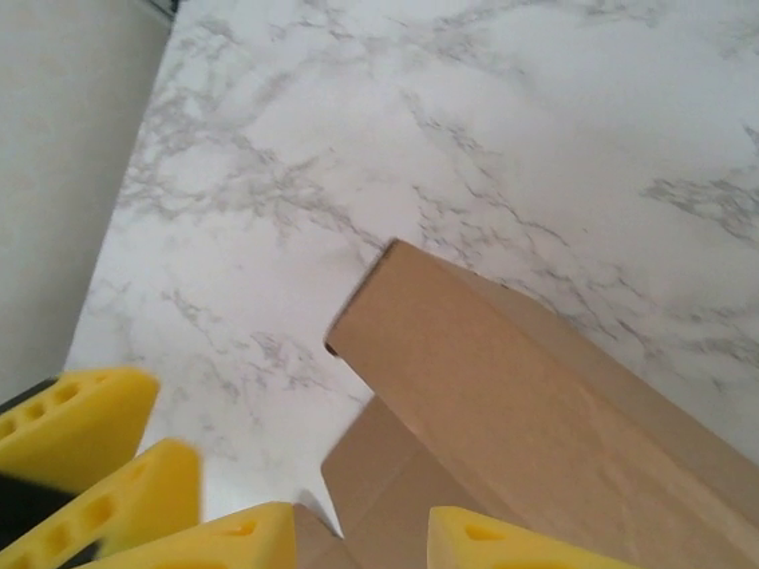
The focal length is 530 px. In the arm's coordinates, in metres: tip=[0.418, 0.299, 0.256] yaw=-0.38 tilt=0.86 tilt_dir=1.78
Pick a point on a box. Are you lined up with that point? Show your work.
Box: at (499, 415)
Going straight down, the gripper lands at: (503, 501)
Error right in the image ≈ 0.001 m
Error up in the image ≈ 0.025 m
Image right, in the arm's axes = (cos(yaw), sin(yaw)) = (cos(-0.38), sin(-0.38)) = (0.929, -0.371)
Image up, in the arm's axes = (-sin(yaw), cos(yaw)) = (0.371, 0.929)
Move = error right * image right + error up * image up = 0.001 * (0.929, -0.371) + 0.025 * (0.371, 0.929) = (0.010, 0.023) m
Target = tip + move = (0.418, 0.299) + (0.010, 0.023) = (0.428, 0.322) m
Length of the move = sqrt(0.010^2 + 0.023^2) = 0.025 m
Lined up (within 0.02 m)? 0.025 >= 0.02, so no
